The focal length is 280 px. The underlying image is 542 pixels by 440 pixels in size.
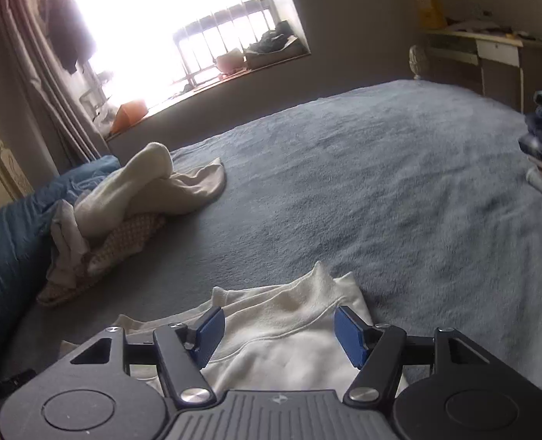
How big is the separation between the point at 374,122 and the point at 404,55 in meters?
1.165

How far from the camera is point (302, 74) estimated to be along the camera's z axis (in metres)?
1.515

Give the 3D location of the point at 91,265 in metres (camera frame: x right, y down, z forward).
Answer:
(-0.351, 0.082, 0.480)

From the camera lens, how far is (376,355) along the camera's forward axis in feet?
0.230

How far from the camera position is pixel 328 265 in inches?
13.97

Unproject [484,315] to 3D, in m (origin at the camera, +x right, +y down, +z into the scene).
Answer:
(0.215, 0.091, 0.220)

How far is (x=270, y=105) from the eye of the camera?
160.6cm

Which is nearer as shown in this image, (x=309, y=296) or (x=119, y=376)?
(x=119, y=376)

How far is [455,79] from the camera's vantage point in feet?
4.172

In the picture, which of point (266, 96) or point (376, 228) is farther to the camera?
point (266, 96)

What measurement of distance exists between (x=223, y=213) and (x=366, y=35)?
1.472 meters

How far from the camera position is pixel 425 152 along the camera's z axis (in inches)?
19.03

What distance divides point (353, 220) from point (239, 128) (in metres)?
0.726

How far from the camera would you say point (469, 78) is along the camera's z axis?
116.5 cm

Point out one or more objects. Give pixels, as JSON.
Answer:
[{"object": "bright barred window", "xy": [189, 36]}]

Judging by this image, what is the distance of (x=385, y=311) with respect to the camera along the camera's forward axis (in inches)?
10.71

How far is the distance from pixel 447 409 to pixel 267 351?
0.258 metres

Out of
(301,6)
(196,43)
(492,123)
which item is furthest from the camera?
(196,43)
